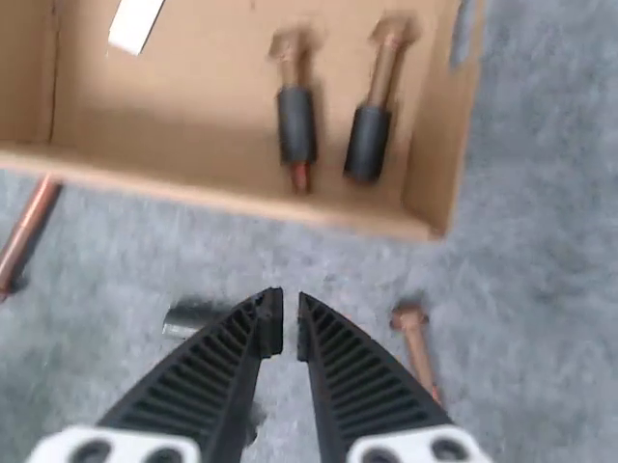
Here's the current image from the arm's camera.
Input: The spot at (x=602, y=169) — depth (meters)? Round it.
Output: 0.22 m
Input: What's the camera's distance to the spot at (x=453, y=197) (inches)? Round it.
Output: 6 in
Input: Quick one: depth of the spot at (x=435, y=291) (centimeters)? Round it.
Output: 23 cm
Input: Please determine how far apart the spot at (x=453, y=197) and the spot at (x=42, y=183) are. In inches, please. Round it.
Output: 8 in
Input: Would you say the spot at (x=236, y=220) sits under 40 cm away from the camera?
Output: yes
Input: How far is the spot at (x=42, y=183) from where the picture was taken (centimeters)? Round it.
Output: 22 cm
